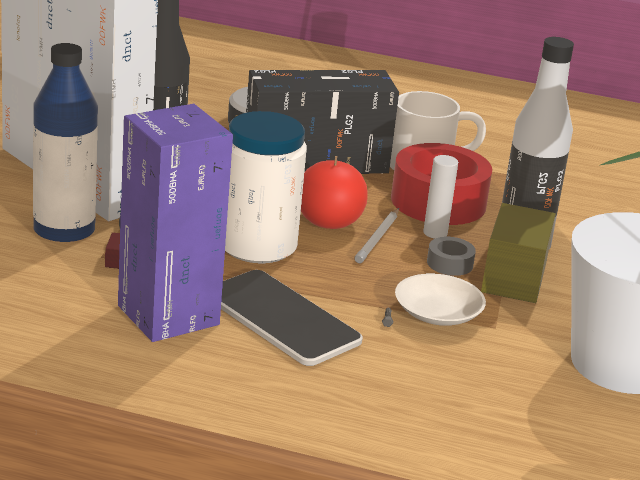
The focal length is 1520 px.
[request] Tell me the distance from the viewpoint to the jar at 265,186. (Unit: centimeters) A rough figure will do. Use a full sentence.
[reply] The jar at 265,186 has a depth from the camera of 151 cm.
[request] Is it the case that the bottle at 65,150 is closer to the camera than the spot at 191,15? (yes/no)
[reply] Yes
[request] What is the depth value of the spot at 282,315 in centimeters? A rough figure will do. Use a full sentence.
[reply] The z-distance from the camera to the spot at 282,315 is 146 cm.
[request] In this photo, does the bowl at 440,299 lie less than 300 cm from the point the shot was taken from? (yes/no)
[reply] Yes
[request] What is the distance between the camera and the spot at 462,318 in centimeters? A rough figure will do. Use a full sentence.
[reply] The spot at 462,318 appears at a camera distance of 146 cm.
